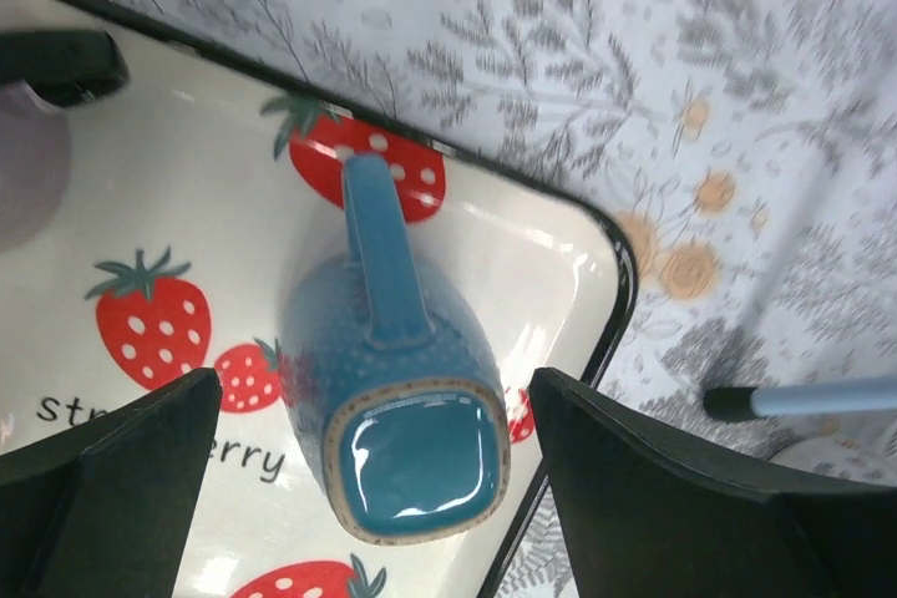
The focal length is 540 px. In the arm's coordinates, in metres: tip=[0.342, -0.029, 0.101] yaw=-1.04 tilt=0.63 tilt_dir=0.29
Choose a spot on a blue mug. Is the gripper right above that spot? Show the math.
Blue mug: pixel (421, 454)
Spot straight below the gripper: (378, 372)
Offset right in the picture ≈ 0.007 m
Offset up in the picture ≈ -0.012 m
Picture right, in the arm's axes = (cos(yaw), sin(yaw)) = (cos(-1.04), sin(-1.04)) = (0.506, -0.862)
Picture up, in the arm's axes = (-sin(yaw), cos(yaw)) = (0.862, 0.506)
Move = offset right * picture right + offset up * picture up = 0.007 * (0.506, -0.862) + (-0.012) * (0.862, 0.506) = (-0.007, -0.012) m
New position = tip + move = (0.342, -0.029) + (-0.007, -0.012) = (0.335, -0.041) m
Distance to move = sqrt((-0.007)^2 + (-0.012)^2) = 0.014 m
Lined up (within 0.02 m)? 0.014 < 0.02, so yes
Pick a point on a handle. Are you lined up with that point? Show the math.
Handle: pixel (70, 65)
Spot straight below the gripper: (378, 372)
Offset right in the picture ≈ -0.083 m
Offset up in the picture ≈ 0.084 m
Picture right, in the arm's axes = (cos(yaw), sin(yaw)) = (cos(-1.04), sin(-1.04)) = (0.506, -0.862)
Picture up, in the arm's axes = (-sin(yaw), cos(yaw)) = (0.862, 0.506)
Move = offset right * picture right + offset up * picture up = -0.083 * (0.506, -0.862) + 0.084 * (0.862, 0.506) = (0.030, 0.114) m
New position = tip + move = (0.342, -0.029) + (0.030, 0.114) = (0.372, 0.085) m
Distance to move = sqrt(0.030^2 + 0.114^2) = 0.118 m
Lined up (within 0.02 m)? 0.118 >= 0.02, so no
